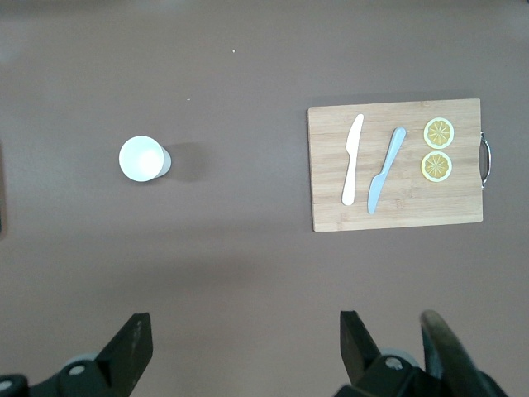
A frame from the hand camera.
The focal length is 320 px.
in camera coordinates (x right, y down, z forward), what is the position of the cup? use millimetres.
-217, -72, 565
